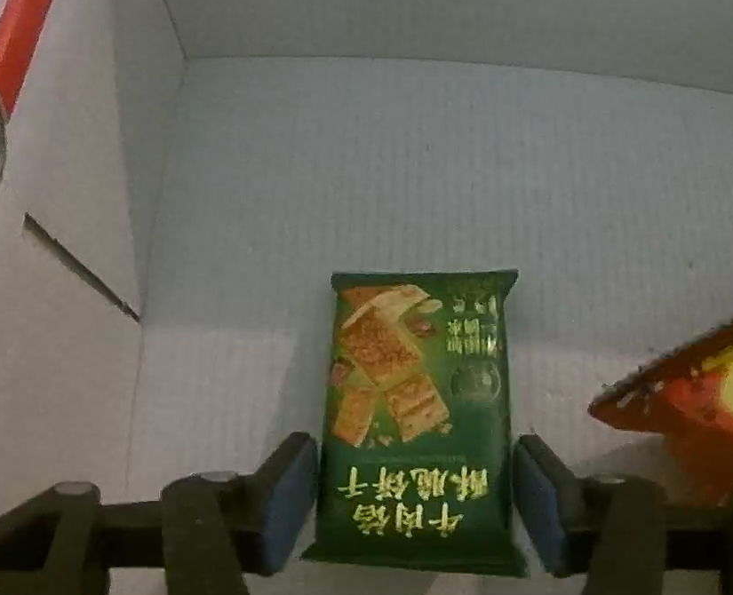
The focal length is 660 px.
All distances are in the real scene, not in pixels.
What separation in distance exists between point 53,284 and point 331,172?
0.328ft

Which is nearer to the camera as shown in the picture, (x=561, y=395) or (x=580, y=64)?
(x=561, y=395)

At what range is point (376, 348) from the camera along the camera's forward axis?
0.165 meters

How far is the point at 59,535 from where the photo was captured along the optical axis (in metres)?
0.079

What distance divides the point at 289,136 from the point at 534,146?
0.080 m

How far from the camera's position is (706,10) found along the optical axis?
0.176m

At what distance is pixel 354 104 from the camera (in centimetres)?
21.3

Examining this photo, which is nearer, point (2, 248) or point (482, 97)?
point (2, 248)

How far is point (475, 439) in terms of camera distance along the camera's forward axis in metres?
0.151

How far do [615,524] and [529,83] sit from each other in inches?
6.69

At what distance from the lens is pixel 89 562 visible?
0.252ft

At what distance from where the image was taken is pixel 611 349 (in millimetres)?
188

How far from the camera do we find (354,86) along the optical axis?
21.5 centimetres

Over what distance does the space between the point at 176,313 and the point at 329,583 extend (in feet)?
0.297

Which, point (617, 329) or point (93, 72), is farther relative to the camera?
point (617, 329)

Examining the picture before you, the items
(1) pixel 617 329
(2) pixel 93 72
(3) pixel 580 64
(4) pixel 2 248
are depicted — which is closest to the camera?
(4) pixel 2 248

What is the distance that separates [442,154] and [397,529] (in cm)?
11.8

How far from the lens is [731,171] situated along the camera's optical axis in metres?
0.205

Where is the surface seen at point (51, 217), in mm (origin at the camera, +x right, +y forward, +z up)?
(-67, 129, 17)

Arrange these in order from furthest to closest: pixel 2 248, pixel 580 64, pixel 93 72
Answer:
pixel 580 64, pixel 93 72, pixel 2 248

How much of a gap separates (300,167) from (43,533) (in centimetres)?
14.7

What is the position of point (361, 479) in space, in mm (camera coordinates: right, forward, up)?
(-2, 151, -43)

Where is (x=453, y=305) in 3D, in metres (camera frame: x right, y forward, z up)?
(0.022, 0.167, -0.002)
